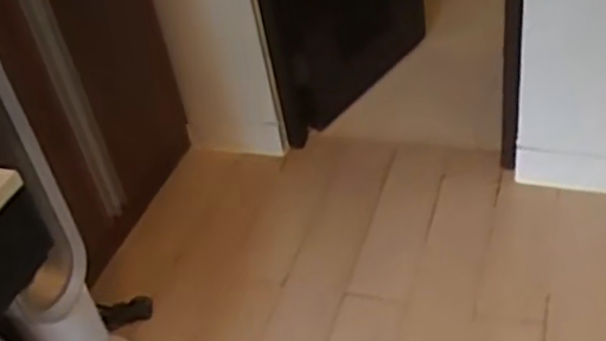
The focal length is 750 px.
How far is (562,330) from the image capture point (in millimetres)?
1604

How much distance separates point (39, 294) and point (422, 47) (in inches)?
67.33

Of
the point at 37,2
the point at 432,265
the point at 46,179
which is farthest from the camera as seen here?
the point at 432,265

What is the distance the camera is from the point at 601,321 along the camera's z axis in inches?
65.40

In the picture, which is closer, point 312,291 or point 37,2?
point 37,2

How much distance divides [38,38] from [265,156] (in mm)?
741

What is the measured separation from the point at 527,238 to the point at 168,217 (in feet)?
2.98

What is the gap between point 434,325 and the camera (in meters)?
1.59

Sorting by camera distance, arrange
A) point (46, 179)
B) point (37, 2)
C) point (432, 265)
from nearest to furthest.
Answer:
point (46, 179) < point (37, 2) < point (432, 265)

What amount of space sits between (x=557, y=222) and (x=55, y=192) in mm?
1242

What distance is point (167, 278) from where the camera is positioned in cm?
180.0

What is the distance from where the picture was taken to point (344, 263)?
2.00m

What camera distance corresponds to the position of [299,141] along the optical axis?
230.1cm

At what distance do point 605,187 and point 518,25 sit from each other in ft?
1.73

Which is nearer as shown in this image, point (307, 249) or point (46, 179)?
point (46, 179)

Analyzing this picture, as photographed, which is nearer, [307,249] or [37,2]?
[37,2]

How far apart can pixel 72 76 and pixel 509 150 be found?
116.7 cm

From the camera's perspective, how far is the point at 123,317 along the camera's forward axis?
174.3 centimetres

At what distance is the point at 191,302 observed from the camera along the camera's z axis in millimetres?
1783

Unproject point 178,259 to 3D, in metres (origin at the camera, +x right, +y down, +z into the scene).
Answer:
(-0.294, 0.212, 1.820)

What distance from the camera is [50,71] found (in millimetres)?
1676

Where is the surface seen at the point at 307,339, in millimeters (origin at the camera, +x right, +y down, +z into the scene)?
(13, 401, 1811)

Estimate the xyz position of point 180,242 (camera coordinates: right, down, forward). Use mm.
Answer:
(-295, 173, 1861)
